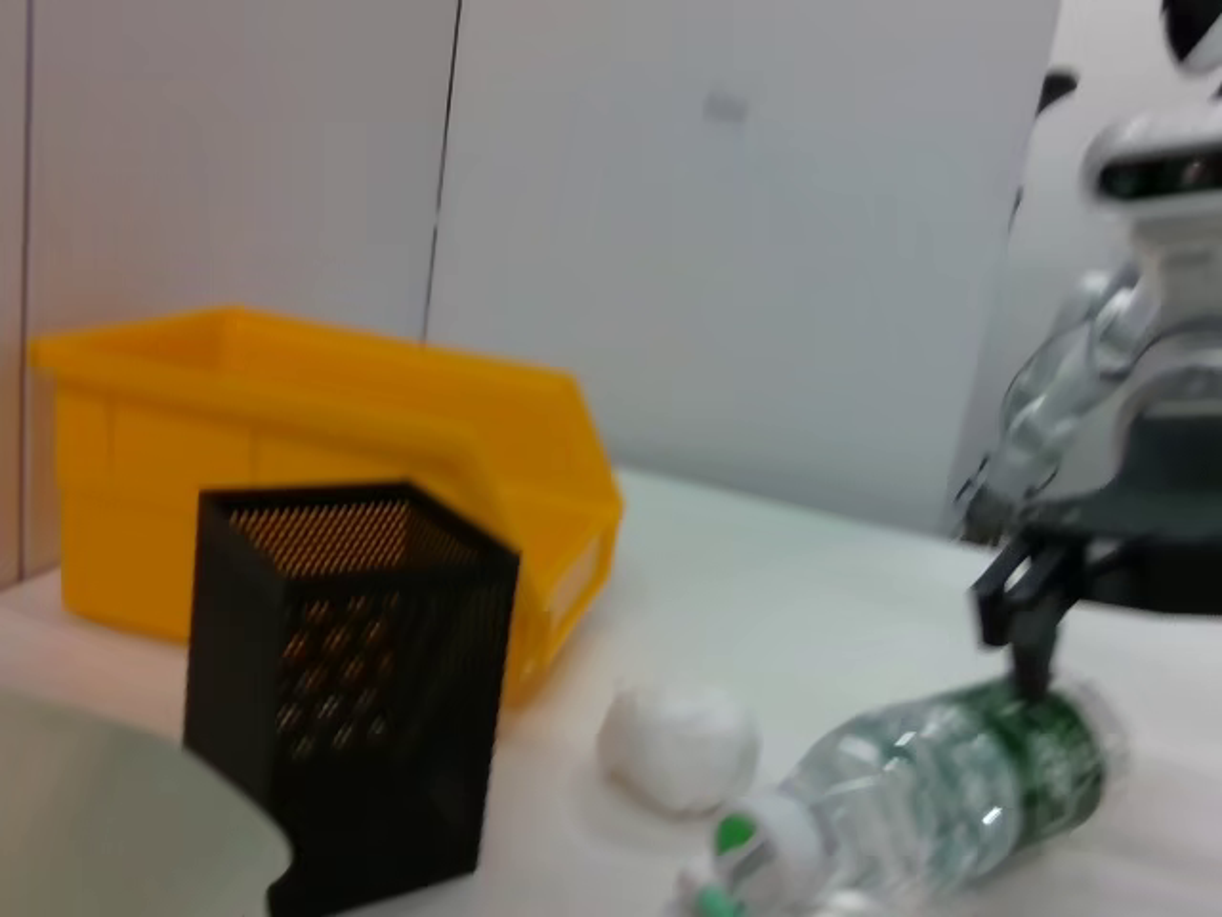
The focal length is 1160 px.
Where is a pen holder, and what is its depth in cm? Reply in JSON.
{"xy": [356, 671], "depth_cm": 31.7}
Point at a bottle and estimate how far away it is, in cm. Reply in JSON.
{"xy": [917, 805], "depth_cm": 36.2}
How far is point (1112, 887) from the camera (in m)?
0.417
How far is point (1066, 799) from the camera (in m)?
0.400
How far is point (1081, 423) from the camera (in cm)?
187.9
